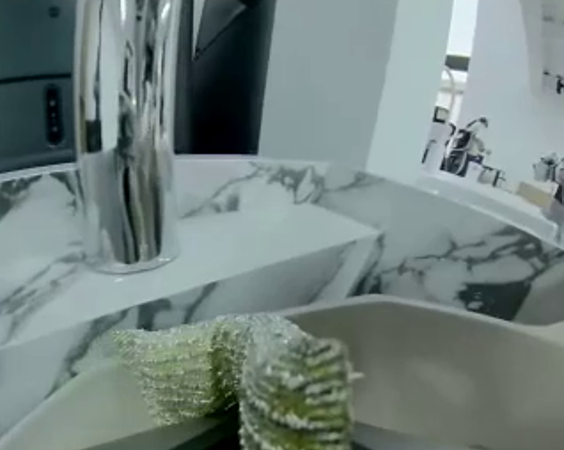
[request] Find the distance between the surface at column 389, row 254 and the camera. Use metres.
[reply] 0.238
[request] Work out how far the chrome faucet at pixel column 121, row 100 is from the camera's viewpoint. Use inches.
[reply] 3.6
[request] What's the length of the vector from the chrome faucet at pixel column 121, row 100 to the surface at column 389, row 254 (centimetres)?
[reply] 22.8
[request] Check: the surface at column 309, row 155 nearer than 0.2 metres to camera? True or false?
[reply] False.
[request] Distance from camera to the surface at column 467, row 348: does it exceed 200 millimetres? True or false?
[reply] False.
